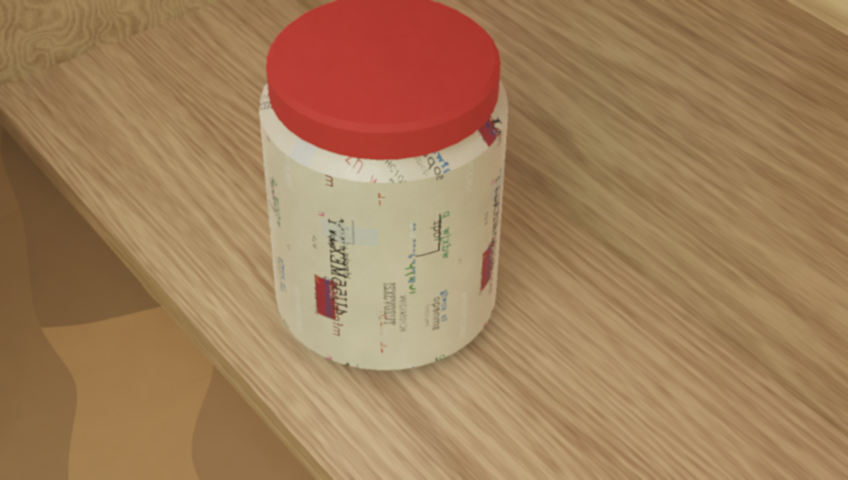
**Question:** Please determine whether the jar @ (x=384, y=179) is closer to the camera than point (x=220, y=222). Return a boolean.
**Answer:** True

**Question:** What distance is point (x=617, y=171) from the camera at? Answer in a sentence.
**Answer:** That's 54cm.

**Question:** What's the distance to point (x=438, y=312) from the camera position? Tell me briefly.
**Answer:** Somewhere near 49cm.

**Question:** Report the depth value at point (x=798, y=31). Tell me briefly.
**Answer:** About 43cm from the camera.

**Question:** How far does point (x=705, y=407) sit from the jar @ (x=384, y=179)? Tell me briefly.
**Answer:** 15cm or so.

